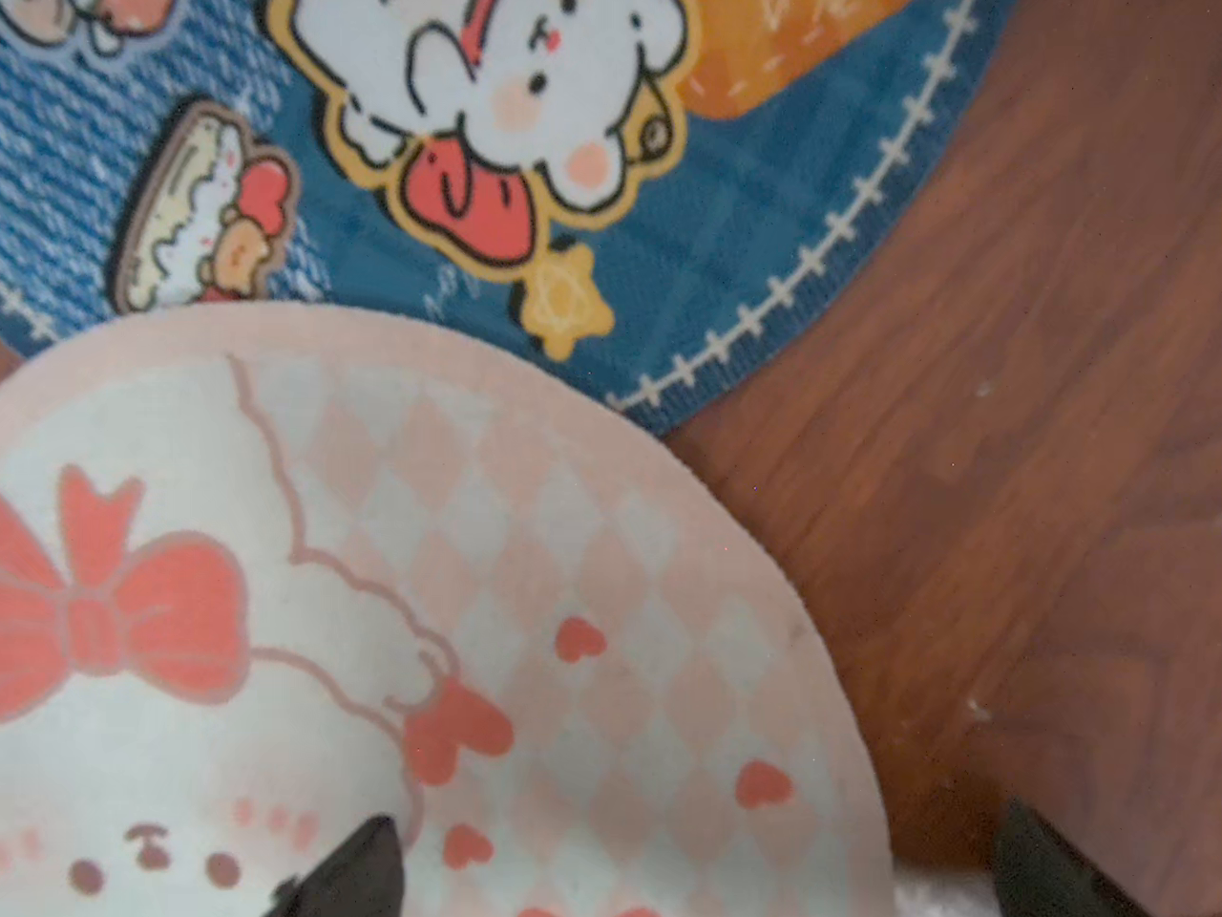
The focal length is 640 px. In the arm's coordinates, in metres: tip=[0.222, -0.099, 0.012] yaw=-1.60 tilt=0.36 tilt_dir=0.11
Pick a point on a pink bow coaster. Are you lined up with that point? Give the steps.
Pink bow coaster: pixel (233, 668)
Spot straight below the gripper: (705, 807)
Gap right in the image: about -0.075 m
Gap up in the image: about 0.020 m
Image right, in the arm's axes = (cos(yaw), sin(yaw)) = (cos(-1.60), sin(-1.60)) = (-0.029, -1.000)
Image up, in the arm's axes = (-sin(yaw), cos(yaw)) = (1.000, -0.029)
Move = gap right * image right + gap up * image up = -0.075 * (-0.029, -1.000) + 0.020 * (1.000, -0.029) = (0.022, 0.074) m
Target = tip + move = (0.222, -0.099) + (0.022, 0.074) = (0.244, -0.025) m
Distance to move = sqrt(0.022^2 + 0.074^2) = 0.077 m
Lined up (within 0.02 m)? 0.077 >= 0.02, so no
